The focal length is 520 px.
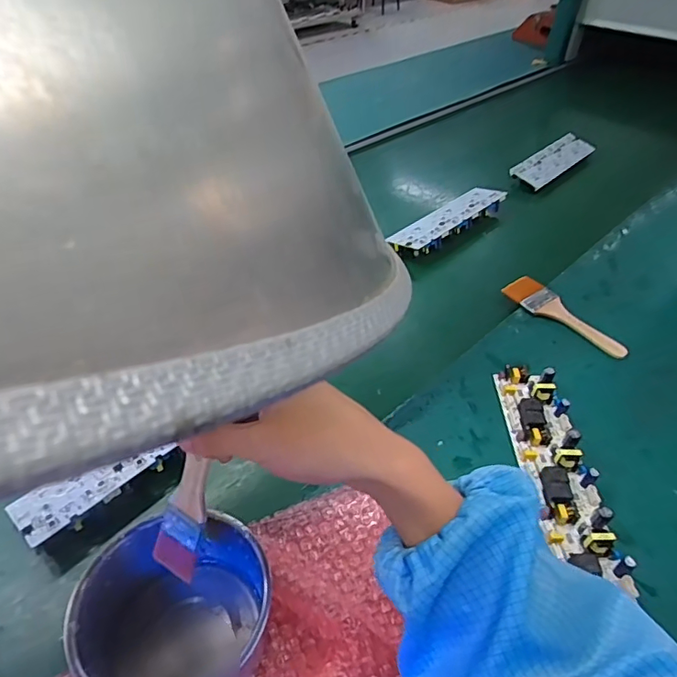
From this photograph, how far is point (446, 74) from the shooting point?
1.41 metres

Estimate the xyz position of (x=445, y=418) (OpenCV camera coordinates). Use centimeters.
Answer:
(10.7, 8.0, 52.1)

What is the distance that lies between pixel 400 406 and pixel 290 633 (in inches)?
8.85

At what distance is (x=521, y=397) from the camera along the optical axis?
53.4 centimetres

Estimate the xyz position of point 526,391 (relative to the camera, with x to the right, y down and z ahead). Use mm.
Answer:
(195, 55, 543)

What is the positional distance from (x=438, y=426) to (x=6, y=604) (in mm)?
388

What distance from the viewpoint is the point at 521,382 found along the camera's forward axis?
1.815 feet

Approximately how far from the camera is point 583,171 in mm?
1015

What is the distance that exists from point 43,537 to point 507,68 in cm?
159.2

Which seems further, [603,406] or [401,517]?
[603,406]

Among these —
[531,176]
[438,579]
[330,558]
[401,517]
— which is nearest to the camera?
[438,579]

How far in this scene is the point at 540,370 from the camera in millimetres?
561

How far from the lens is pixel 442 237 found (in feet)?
2.50

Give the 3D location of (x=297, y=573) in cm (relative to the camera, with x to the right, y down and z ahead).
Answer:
(-2.9, 16.6, 36.7)

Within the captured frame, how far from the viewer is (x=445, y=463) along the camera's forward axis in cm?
49.2

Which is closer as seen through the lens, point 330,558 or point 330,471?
point 330,471

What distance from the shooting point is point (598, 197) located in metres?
0.99

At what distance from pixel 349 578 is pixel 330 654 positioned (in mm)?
53

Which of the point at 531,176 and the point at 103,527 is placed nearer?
the point at 103,527

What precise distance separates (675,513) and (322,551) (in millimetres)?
319

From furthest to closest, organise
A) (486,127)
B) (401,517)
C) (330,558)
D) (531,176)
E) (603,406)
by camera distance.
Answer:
(486,127), (531,176), (603,406), (330,558), (401,517)

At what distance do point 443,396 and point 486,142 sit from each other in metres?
0.73

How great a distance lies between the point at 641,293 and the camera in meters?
0.74
